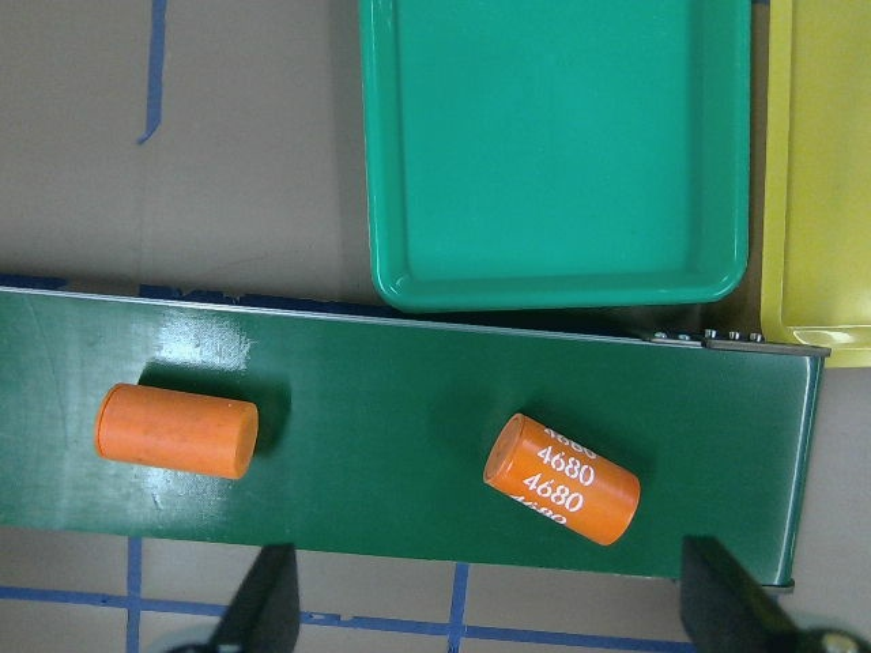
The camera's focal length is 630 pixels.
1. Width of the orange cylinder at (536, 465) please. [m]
0.046 metres
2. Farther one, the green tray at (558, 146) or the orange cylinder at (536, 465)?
the green tray
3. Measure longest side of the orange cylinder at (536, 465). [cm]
9.1 centimetres
